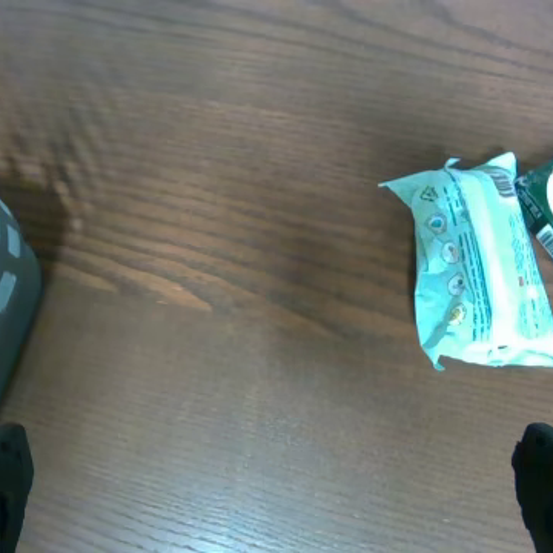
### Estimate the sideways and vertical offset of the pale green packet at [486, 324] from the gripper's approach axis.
108 millimeters to the right / 58 millimeters down

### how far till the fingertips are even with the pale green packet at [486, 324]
142 millimeters

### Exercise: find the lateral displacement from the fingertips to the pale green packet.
108 millimeters to the right

